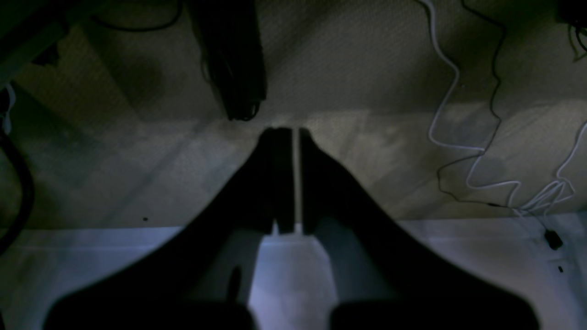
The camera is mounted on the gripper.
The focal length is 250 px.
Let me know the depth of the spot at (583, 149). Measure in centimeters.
71.1 cm
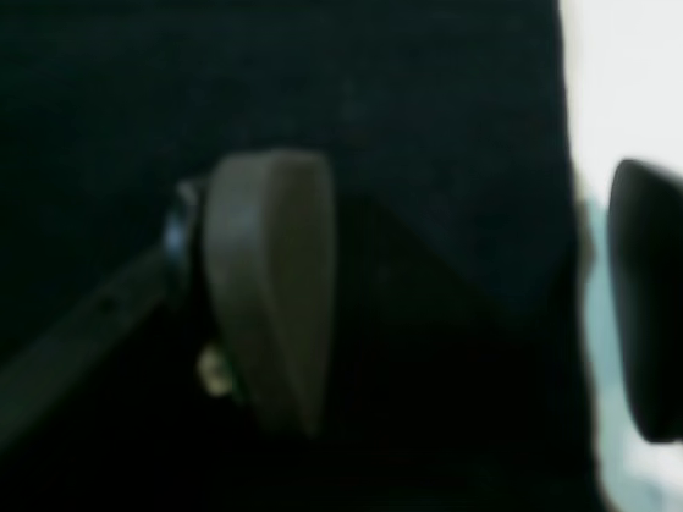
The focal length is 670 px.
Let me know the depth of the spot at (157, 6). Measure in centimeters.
12.2 cm
